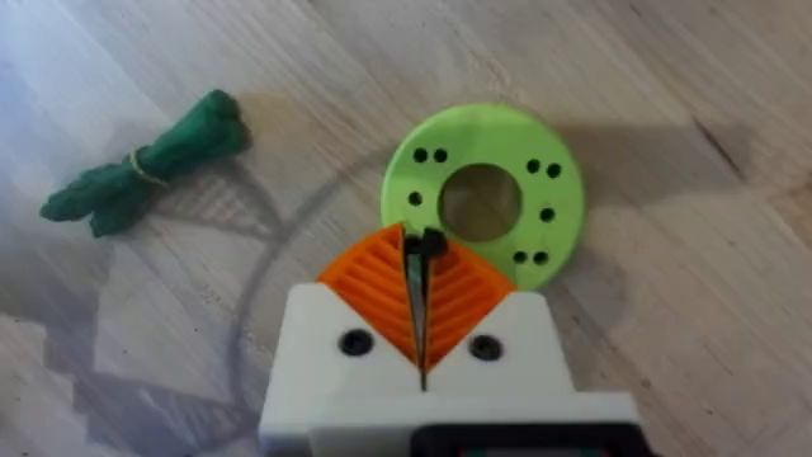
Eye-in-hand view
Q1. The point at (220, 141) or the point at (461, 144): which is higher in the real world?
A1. It's the point at (461, 144).

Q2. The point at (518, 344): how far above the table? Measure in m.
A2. It's 0.111 meters up.

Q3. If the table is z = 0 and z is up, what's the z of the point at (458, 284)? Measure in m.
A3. It's 0.087 meters up.

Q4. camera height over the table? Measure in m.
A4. It's 0.221 meters up.

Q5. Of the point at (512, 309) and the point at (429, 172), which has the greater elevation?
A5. The point at (512, 309) is higher.

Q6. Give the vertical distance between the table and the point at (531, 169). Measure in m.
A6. It's 0.051 meters up.

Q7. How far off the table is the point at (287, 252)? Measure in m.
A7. It's 0.000 meters up.

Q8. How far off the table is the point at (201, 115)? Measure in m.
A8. Its height is 0.021 meters.

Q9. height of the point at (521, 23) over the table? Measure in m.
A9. Its height is 0.000 meters.

